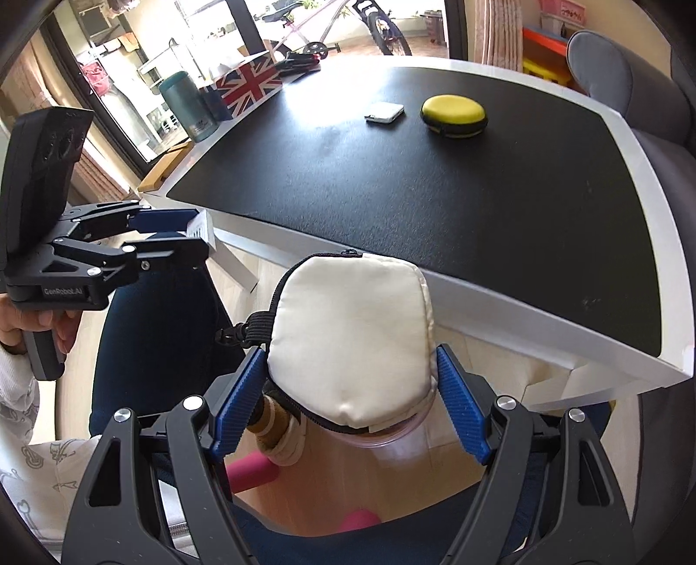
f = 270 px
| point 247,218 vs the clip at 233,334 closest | the clip at 233,334 |
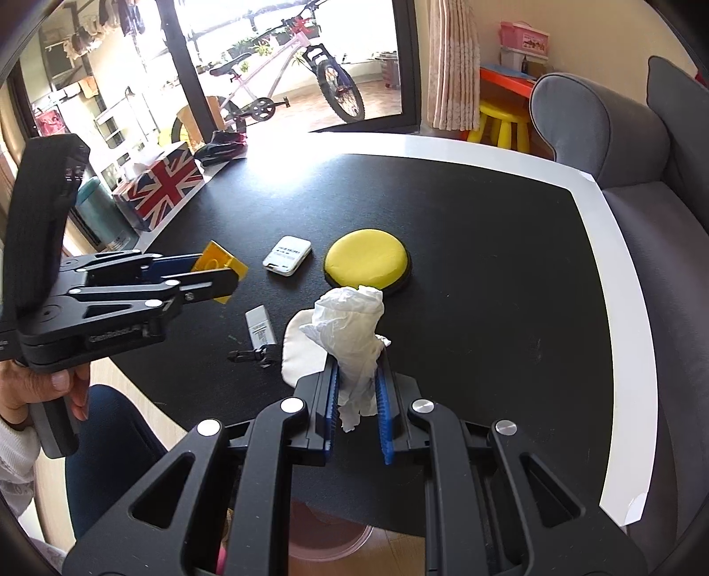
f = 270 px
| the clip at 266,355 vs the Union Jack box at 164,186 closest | the clip |
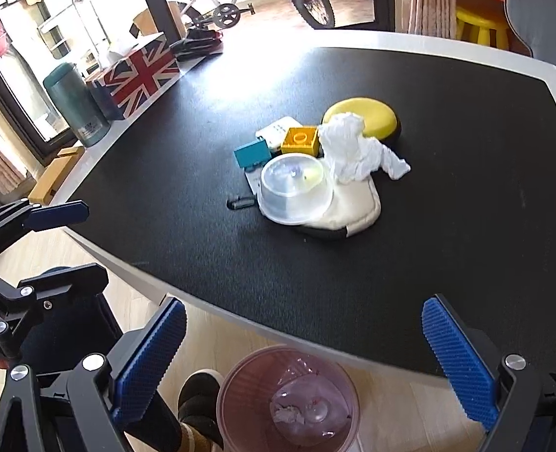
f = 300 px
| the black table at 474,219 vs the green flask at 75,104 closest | the black table |
